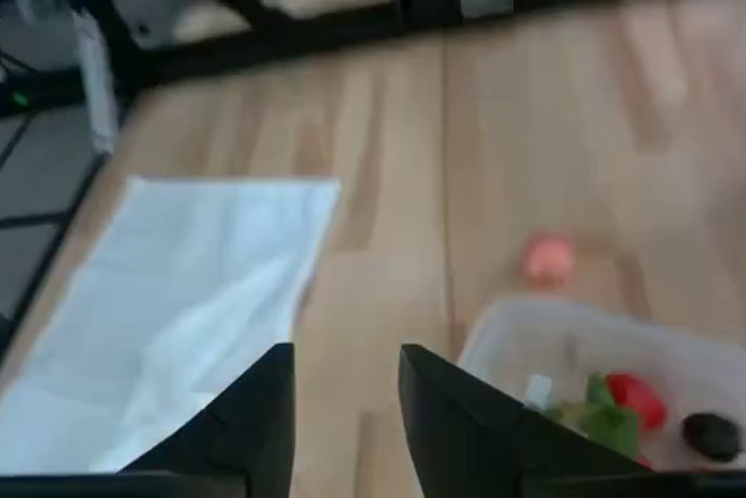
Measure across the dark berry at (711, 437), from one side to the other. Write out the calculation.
Actual size ~ 2.1 cm
Edge pixels: (702, 455), (722, 416)
Size in pixels = sqrt((722 - 702)**2 + (455 - 416)**2) = 44 px
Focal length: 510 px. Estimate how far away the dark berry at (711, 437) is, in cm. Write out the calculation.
Distance = focal length * actual size / size in pixels = 510 * 2.1 / 44 = 24.3 cm
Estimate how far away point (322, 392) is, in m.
0.339
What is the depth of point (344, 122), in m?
0.498
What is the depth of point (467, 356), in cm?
26.9
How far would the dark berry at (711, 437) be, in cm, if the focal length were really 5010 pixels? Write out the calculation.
Distance = focal length * actual size / size in pixels = 5010 * 2.1 / 44 = 239.1 cm
